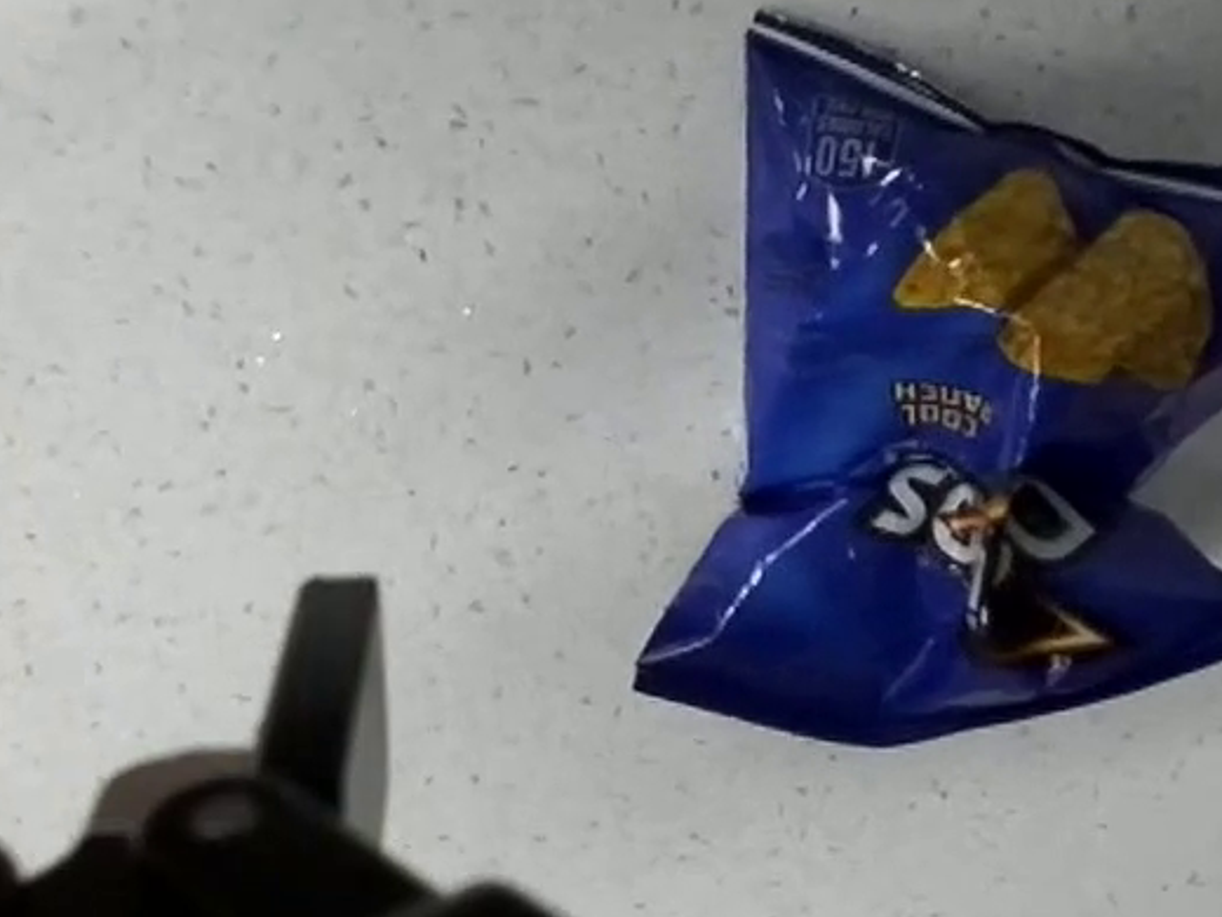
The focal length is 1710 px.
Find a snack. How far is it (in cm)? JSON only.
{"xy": [1023, 297], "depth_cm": 31.2}
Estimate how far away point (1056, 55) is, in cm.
34.8
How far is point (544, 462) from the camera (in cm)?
38.9
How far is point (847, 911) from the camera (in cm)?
45.6
